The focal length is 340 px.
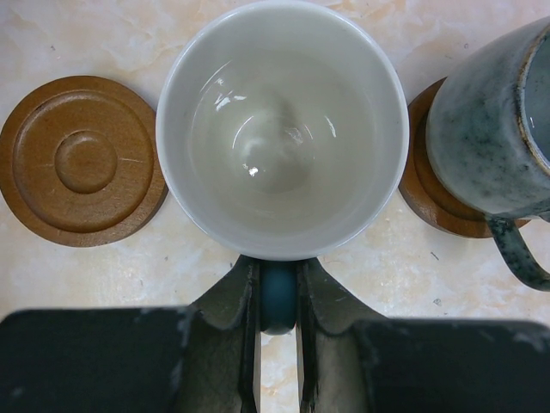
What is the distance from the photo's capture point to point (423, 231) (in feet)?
0.74

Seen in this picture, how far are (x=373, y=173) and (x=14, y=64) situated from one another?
24.8cm

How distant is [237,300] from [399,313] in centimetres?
5.6

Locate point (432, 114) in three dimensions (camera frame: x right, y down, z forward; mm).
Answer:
(86, -52, 187)

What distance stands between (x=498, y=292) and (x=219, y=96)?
0.726ft

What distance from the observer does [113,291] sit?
0.22 meters

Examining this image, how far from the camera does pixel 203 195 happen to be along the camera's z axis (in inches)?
4.77

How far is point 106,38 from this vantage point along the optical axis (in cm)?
22.3

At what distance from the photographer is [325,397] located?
0.202 feet

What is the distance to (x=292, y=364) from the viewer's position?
8.80 inches

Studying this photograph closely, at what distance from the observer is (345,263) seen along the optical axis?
0.22m

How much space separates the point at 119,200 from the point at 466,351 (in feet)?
0.72

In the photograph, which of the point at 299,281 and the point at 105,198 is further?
the point at 105,198

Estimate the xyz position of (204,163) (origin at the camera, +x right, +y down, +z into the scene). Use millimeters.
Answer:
(-30, -17, 132)

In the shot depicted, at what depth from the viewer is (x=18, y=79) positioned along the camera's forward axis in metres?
0.22

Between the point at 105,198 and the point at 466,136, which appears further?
the point at 105,198

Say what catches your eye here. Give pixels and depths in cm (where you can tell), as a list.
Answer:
- grey-green cup (480, 129): 14.8 cm
- white cup (281, 129)

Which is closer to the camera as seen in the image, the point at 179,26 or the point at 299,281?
the point at 299,281
